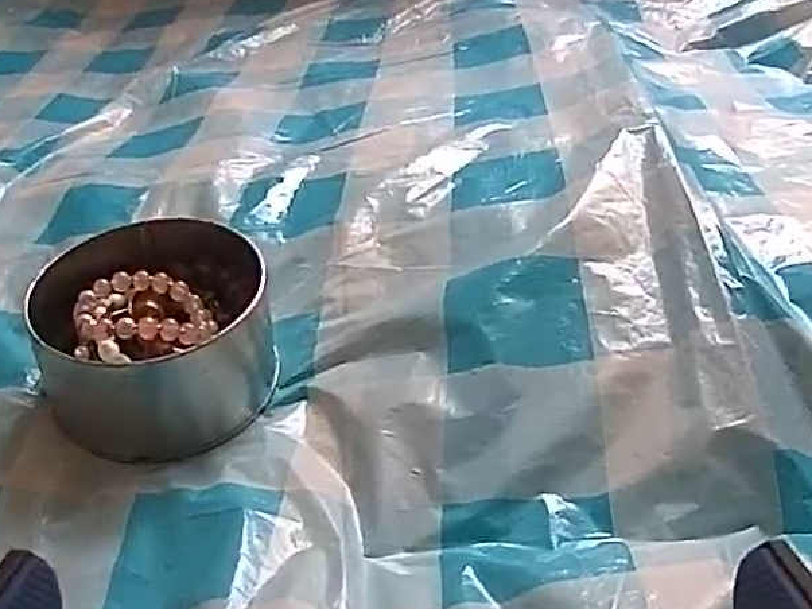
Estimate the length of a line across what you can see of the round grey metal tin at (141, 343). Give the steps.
Physical size ~ 9.1 cm
Edge pixels: (36, 364), (272, 319)
Size in pixels = sqrt((272 - 36)**2 + (364 - 319)**2) = 240 px
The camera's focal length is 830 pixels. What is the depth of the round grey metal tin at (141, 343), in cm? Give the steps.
Distance from the camera = focal length * physical size / size in pixels = 830 * 9.1 / 240 = 31.5 cm
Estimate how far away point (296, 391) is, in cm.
32.5
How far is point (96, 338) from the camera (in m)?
0.30
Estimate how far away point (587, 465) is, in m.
0.27
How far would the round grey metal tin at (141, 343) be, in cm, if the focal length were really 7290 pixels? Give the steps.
Distance from the camera = focal length * physical size / size in pixels = 7290 * 9.1 / 240 = 276.4 cm
